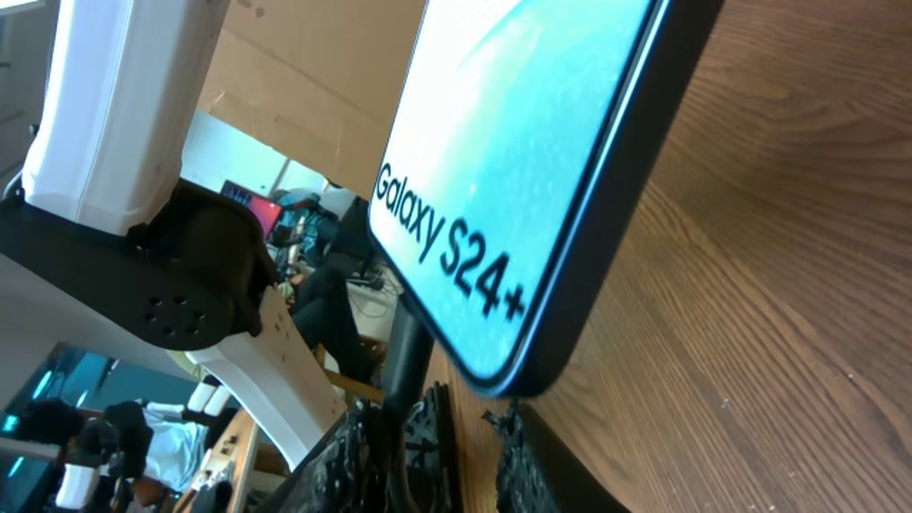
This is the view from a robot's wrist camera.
Aiming the tool tip at the phone at (543, 90) without moving forward requires 1.2 centimeters to the right and 6.5 centimeters up.
The phone at (543, 90) is at a depth of 6.0 centimeters.
